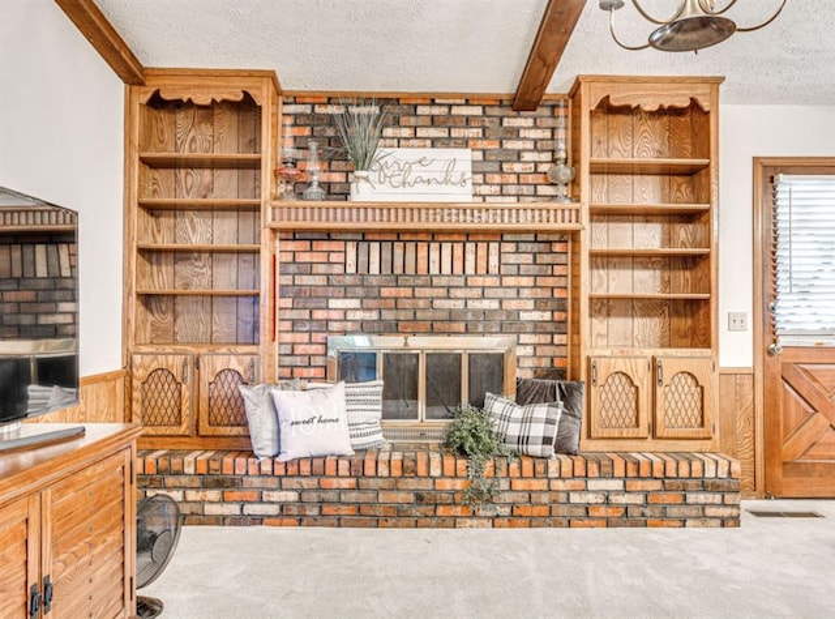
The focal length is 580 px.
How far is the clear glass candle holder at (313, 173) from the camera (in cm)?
345.5
